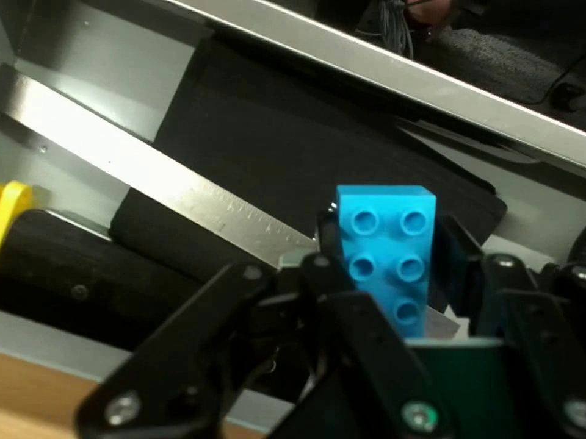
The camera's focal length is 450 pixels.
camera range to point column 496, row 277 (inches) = 5
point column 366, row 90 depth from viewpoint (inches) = 11
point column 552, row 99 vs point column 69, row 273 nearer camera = point column 69, row 273
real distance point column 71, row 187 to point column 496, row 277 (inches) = 11
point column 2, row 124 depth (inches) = 11
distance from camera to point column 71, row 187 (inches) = 12
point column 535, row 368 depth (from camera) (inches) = 3
